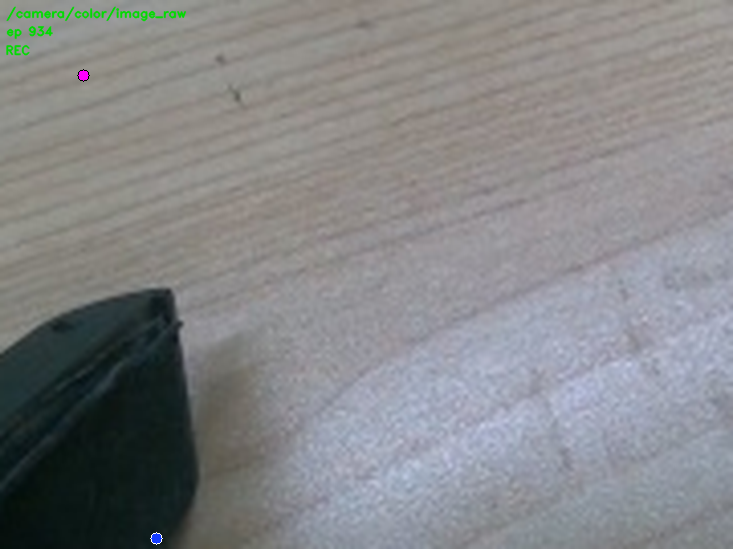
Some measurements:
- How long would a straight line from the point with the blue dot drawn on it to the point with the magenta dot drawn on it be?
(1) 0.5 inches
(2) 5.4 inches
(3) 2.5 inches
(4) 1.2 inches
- (3)
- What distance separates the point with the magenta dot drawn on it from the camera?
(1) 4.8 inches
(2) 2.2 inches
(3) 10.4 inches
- (1)
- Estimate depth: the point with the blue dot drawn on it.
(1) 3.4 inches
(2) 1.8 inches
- (1)
